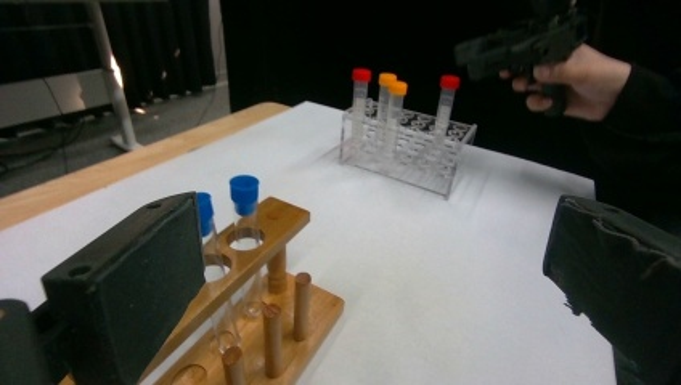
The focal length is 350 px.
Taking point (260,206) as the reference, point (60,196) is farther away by 16.4 centimetres.
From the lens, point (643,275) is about 6.3 centimetres away.
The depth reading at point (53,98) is 141.8 centimetres.
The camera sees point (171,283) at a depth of 7.6 centimetres.
